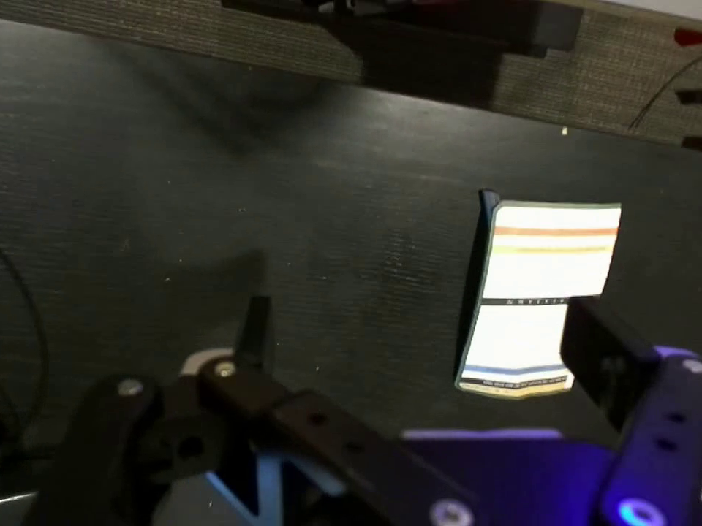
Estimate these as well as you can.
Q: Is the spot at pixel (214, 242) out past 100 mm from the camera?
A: yes
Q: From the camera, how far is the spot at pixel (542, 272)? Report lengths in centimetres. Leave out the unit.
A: 38.7
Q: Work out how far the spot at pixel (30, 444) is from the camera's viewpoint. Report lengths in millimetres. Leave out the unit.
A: 354
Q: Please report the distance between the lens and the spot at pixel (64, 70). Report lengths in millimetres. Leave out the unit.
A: 287
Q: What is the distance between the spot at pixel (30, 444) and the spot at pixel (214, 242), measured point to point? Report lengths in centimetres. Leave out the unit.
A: 19.1
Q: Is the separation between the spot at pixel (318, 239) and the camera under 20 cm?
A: no
